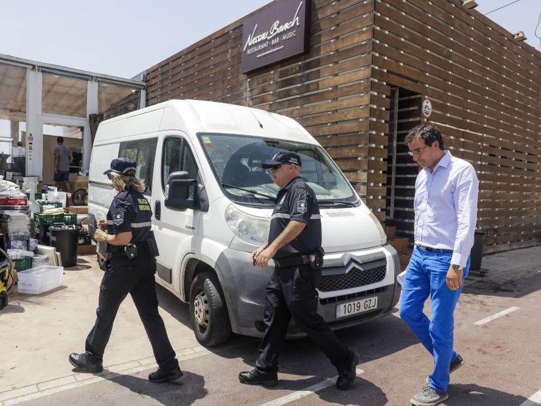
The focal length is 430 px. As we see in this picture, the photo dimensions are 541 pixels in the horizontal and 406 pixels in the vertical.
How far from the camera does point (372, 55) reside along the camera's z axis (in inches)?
278

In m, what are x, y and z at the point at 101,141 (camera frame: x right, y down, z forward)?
(-2.74, -1.00, 6.96)

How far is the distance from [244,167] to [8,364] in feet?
8.76

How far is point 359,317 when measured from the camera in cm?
387

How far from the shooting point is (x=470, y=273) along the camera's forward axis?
790 cm

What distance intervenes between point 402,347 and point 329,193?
67.2 inches

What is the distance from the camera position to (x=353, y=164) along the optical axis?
288 inches

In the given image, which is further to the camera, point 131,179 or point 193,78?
point 193,78

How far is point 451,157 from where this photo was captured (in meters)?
3.17

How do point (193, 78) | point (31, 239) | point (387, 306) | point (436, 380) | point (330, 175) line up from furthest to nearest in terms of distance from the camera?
point (193, 78), point (31, 239), point (330, 175), point (387, 306), point (436, 380)

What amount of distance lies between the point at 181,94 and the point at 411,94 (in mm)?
6912

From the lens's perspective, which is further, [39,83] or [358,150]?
[39,83]

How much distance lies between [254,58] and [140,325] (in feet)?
22.1

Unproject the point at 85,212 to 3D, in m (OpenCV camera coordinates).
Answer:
(-4.62, 0.23, 10.71)

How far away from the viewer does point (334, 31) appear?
25.3 feet

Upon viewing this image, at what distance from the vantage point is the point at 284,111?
883 cm

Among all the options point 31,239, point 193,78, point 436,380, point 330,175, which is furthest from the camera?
point 193,78

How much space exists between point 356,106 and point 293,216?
4.74 meters

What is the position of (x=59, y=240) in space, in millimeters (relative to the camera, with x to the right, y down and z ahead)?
(-3432, 615, 6995)

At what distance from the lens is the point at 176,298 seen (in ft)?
18.2

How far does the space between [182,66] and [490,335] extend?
1069cm

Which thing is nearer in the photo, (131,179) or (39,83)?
(131,179)

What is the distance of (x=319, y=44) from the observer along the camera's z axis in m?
8.04
